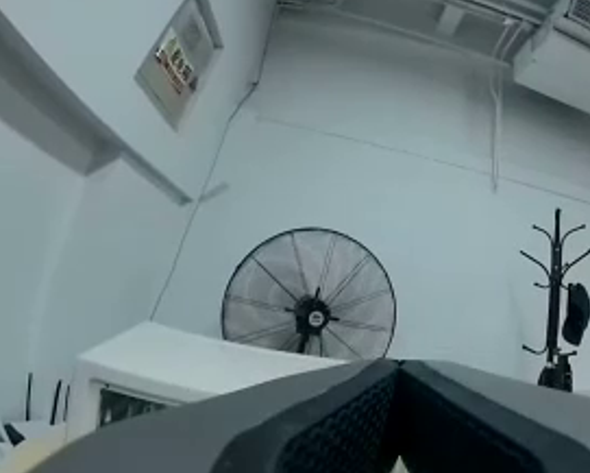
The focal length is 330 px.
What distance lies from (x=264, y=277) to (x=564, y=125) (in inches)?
96.82

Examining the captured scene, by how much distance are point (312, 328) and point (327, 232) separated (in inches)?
17.11

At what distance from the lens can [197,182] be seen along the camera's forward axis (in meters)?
1.893

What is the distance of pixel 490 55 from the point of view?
1.945 meters

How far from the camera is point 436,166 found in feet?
6.337

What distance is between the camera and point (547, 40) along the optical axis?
4.495 feet

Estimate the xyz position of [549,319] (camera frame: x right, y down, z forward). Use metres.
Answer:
(1.148, 0.438, 1.219)

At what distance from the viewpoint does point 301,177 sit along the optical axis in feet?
6.522

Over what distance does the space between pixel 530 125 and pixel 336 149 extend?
4.906 feet

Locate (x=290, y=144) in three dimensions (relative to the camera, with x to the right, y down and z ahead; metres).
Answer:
(-0.041, -0.566, 2.035)

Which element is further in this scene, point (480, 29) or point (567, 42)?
point (480, 29)

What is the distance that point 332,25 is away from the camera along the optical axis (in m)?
2.177

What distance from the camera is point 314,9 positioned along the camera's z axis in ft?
6.981

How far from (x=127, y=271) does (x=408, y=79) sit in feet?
6.789

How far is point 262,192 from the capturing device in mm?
1976

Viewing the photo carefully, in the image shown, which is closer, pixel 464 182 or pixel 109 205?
pixel 109 205

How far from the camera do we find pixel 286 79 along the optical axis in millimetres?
2133

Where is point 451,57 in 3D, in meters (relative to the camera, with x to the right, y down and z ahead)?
(1.128, -1.366, 2.049)

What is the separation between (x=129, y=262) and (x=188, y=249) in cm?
38.5

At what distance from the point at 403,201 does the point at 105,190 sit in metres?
1.538

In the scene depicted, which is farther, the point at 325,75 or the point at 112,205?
the point at 325,75
